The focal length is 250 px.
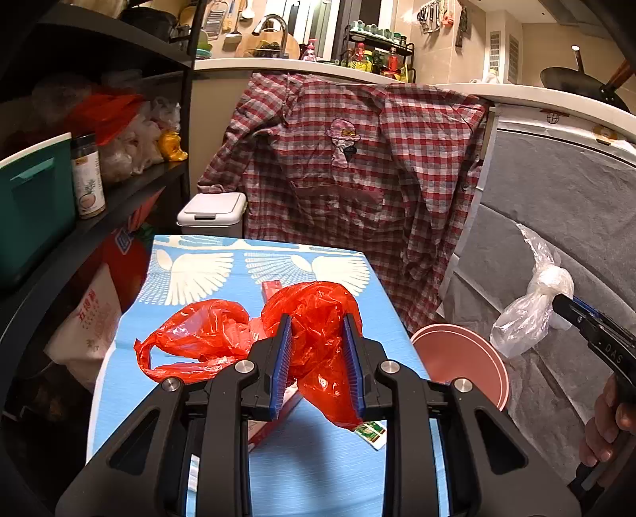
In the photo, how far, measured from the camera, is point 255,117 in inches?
25.79

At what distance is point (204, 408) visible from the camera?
6.1 cm

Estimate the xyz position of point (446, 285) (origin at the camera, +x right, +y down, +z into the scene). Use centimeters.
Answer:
(35.3, 7.2, 60.6)

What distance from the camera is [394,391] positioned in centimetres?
6.7

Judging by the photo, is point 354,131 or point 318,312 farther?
point 354,131

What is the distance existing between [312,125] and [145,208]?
1.820ft

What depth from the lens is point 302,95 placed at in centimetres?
65.6

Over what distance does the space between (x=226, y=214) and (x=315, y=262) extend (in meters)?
0.309

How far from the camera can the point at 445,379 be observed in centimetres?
51.2

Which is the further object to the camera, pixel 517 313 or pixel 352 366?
pixel 517 313

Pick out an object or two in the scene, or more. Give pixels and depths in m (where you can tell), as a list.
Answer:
- clear bag (533, 302)
- red box (268, 427)
- blue table (318, 457): 0.201 m
- white lidded bin (211, 213): 0.644 m
- small green-white wrapper (372, 432): 0.228 m
- crumpled red plastic bag (318, 310): 0.115 m

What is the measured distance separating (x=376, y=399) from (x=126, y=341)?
0.373 m

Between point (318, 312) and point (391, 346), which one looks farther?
point (391, 346)

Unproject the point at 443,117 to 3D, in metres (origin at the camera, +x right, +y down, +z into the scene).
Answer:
(0.321, -0.364, 0.492)

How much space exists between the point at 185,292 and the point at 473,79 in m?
1.196

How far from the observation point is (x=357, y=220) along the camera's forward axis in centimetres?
75.8

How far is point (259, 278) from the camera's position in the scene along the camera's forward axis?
0.465 meters

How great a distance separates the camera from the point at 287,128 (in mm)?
704
